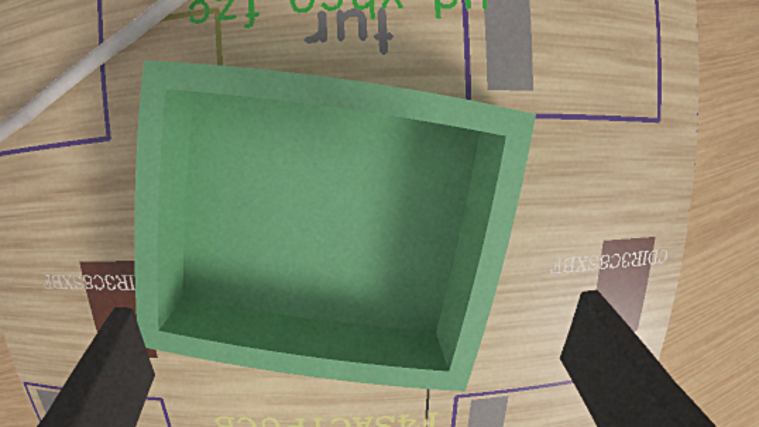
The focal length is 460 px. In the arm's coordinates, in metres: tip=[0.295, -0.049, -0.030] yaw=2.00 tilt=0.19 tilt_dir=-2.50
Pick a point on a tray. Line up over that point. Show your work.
Tray: at (320, 223)
Going straight down, the gripper lands at: (356, 243)
Gap right in the picture ≈ -0.011 m
Gap up in the picture ≈ 0.007 m
Picture right, in the arm's axes = (cos(yaw), sin(yaw)) = (cos(2.00), sin(2.00)) = (-0.416, 0.909)
Picture up, in the arm's axes = (-sin(yaw), cos(yaw)) = (-0.909, -0.416)
Move = gap right · picture right + gap up · picture up = -0.011 · (-0.416, 0.909) + 0.007 · (-0.909, -0.416) = (-0.002, -0.013) m
Goal = tip + move = (0.295, -0.049) + (-0.002, -0.013) = (0.293, -0.062) m
Length of the move = √((-0.002)² + (-0.013)²) = 0.013 m
Lined up before moving (within 0.02 m)? 0.013 < 0.02, so yes
